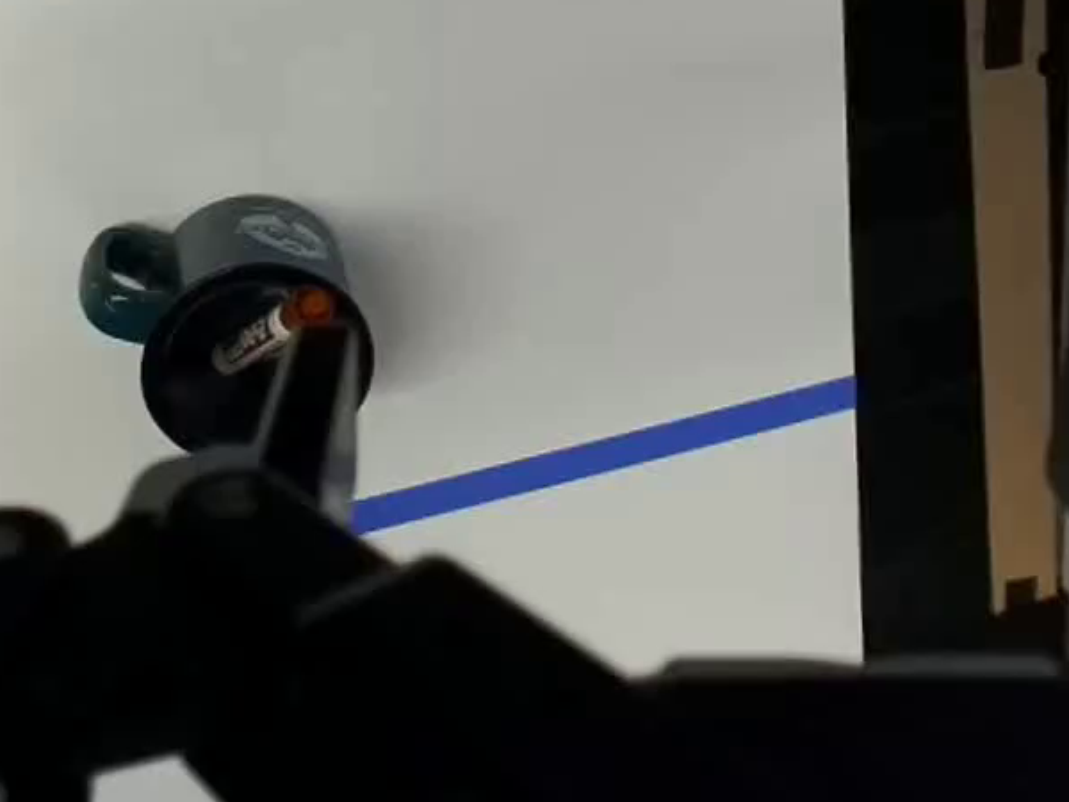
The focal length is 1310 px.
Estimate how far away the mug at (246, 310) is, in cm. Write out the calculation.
Real span ≈ 9.5 cm
Endpoints: (143, 347), (346, 276)
Span in pixels = √((346 - 143)² + (347 - 276)²) = 215 px
Distance from the camera = focal length · real span / span in pixels = 1310 · 9.5 / 215 = 57.9 cm
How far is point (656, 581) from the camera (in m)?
0.808
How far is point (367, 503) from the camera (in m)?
0.741
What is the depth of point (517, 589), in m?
0.789
